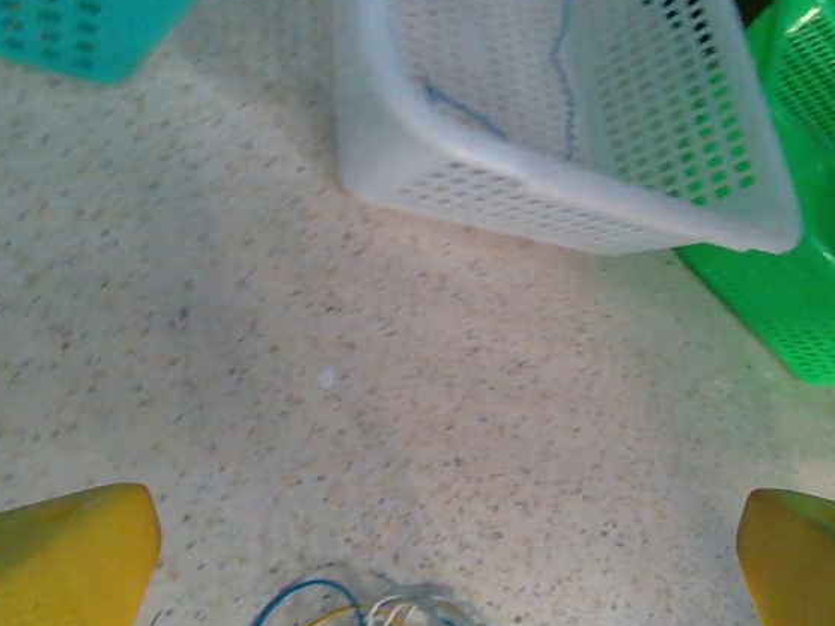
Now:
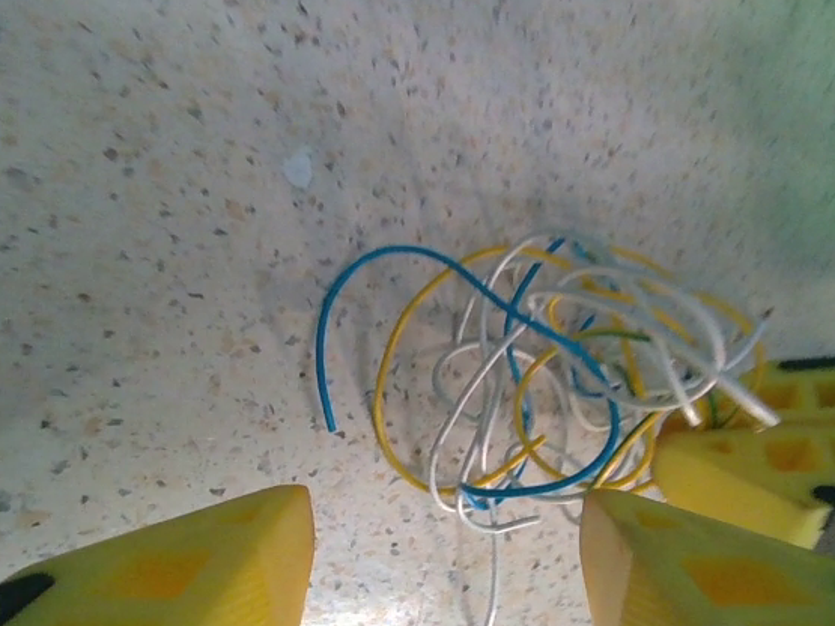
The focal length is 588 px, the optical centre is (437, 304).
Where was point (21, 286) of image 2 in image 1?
[183, 440]
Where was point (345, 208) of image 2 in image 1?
[352, 400]
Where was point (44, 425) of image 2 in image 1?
[185, 519]
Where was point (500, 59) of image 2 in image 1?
[443, 313]
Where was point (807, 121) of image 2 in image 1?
[665, 340]
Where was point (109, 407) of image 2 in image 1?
[218, 511]
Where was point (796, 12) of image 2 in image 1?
[645, 272]
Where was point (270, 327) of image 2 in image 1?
[308, 469]
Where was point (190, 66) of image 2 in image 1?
[273, 326]
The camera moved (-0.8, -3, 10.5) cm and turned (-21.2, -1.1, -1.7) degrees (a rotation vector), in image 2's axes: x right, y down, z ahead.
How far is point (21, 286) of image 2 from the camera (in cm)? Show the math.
Match in image 1: (183, 440)
Lens distortion: small
Without the rotation = (183, 440) rotated by (21.2, 1.1, 1.7) degrees = (199, 212)
Disparity in x = 199 - 21 = 178 px
Pixels from centre = 199 - 437 = -238 px
Depth = (focal length * move right - pixels from centre * move ahead) / disparity = (588 * (-0.8) - (-238) * 10.5) / 178 = (-470.4 - (-2499)) / 178 = 2028.6 / 178 = 11.4 cm
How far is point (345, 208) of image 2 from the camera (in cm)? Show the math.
Match in image 1: (352, 400)
Lens distortion: small
Without the rotation = (352, 400) rotated by (21.2, 1.1, 1.7) degrees = (363, 177)
Disparity in y = 177 - 208 = -31 px
Pixels from centre = 177 - 304 = -127 px
Depth = (focal length * move down - pixels from centre * move ahead) / disparity = (588 * (-3) - (-127) * 10.5) / (-31) = (-1764 - (-1333.5)) / (-31) = -430.5 / (-31) = 13.9 cm
